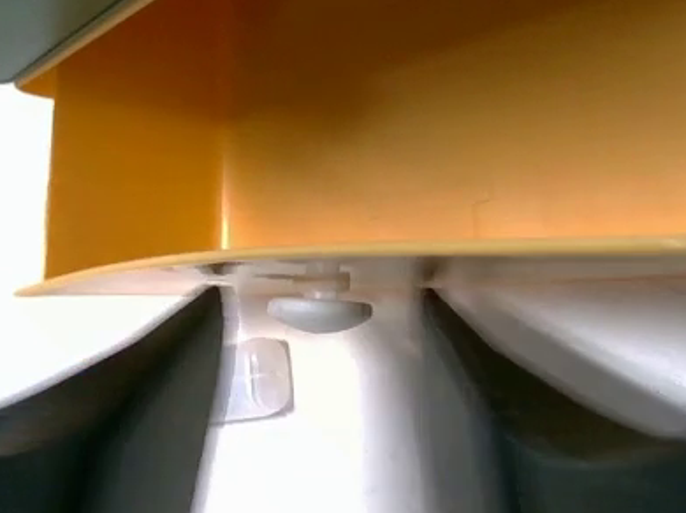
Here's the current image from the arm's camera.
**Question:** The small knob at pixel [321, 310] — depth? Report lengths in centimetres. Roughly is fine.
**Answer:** ~14 centimetres

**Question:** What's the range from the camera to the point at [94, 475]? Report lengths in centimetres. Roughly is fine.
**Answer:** ~7 centimetres

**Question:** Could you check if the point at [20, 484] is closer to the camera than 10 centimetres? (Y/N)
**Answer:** Y

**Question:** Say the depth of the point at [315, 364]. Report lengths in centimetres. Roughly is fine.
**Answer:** ~21 centimetres

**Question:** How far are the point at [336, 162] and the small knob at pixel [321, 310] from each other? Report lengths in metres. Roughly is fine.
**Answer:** ~0.07 metres

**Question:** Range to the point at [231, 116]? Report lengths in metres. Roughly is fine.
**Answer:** ~0.24 metres

